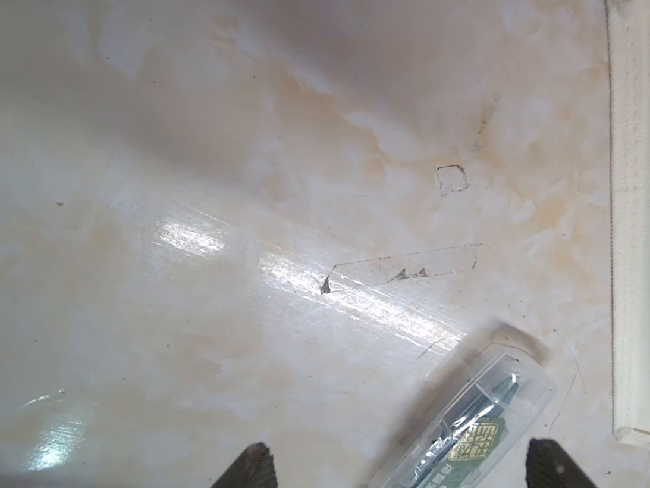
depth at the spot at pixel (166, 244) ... 15.7 cm
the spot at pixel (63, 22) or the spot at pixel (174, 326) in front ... The spot at pixel (63, 22)
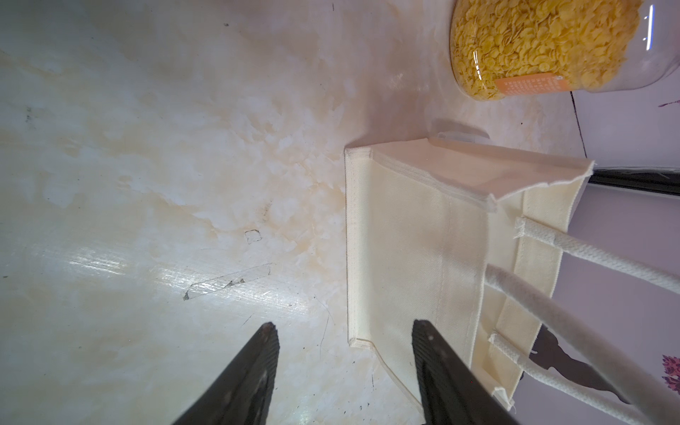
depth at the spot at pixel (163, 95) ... 15.6 cm
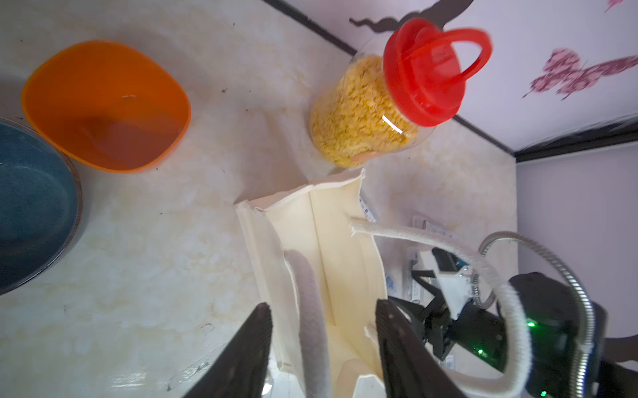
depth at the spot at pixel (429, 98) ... 22.4 cm
